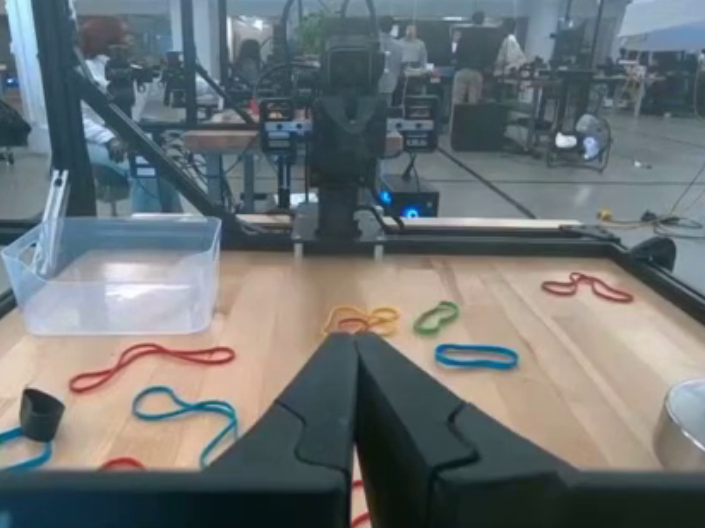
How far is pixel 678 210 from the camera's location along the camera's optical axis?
353.0cm

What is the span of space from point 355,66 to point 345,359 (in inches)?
20.61

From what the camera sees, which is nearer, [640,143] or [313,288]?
[313,288]

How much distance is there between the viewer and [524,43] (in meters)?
4.333

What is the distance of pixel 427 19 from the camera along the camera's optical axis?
418.4 centimetres

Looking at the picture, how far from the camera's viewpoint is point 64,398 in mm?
403

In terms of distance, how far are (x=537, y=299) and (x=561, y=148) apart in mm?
4096

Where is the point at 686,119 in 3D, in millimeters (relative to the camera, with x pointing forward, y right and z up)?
(4733, 2632, 1145)

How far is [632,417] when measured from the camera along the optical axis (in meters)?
0.434

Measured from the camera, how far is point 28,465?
0.330 meters

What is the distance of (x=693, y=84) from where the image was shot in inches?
174.80

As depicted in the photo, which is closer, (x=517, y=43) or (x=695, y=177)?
(x=695, y=177)

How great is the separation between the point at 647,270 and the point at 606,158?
13.129ft

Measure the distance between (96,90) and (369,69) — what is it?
35.7 cm

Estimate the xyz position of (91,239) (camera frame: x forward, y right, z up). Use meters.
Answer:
(0.693, -0.340, 0.033)

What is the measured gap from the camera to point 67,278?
2.055 ft

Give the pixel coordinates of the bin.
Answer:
(114,273)

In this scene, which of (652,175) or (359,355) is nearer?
(359,355)
